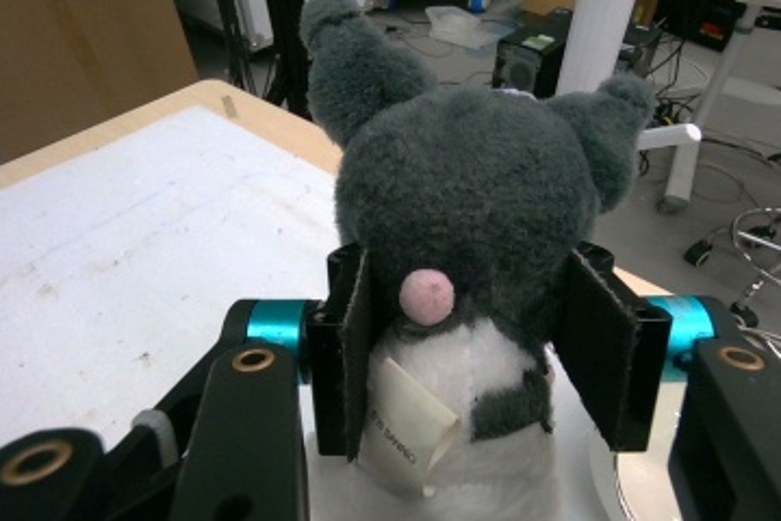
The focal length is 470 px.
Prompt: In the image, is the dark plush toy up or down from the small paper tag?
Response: Up.

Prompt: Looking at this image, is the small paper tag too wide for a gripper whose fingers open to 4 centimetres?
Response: No.

